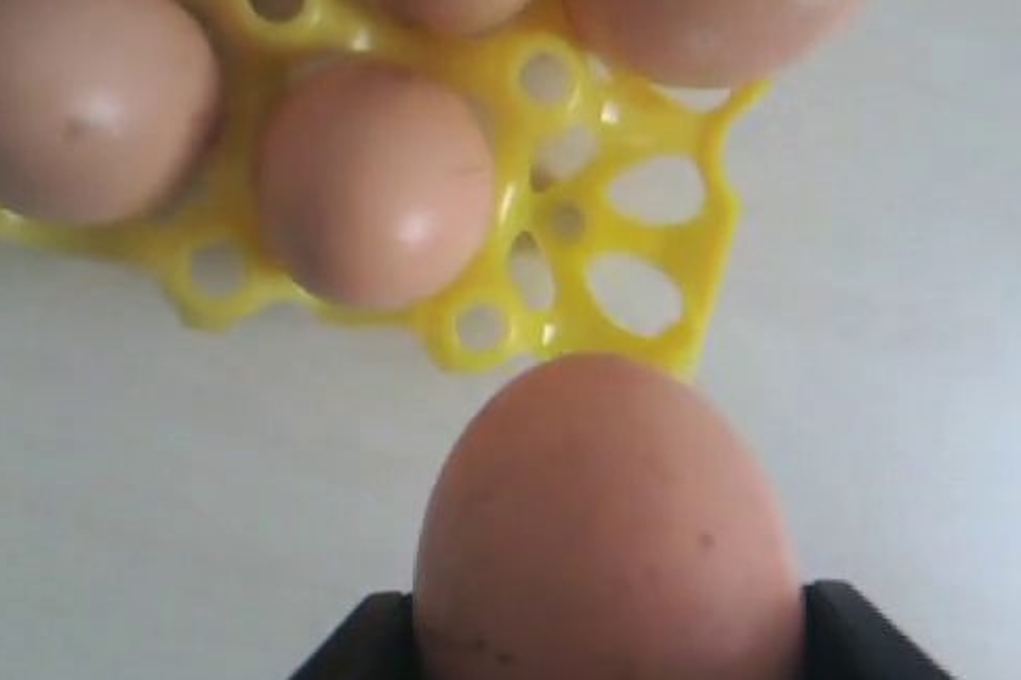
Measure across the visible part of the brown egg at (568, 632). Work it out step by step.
Actual span ~ 4.0 cm
Edges: (417, 632), (801, 632)
Span in the image = 801 - 417 = 384 px
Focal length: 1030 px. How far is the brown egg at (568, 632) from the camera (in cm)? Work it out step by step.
Distance = focal length * actual span / span in the image = 1030 * 4.0 / 384 = 10.7 cm
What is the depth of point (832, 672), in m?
0.101
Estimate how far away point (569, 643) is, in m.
0.099
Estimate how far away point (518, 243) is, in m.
0.241
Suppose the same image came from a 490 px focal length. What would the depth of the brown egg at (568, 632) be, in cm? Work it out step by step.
Distance = focal length * actual span / span in the image = 490 * 4.0 / 384 = 5.1 cm
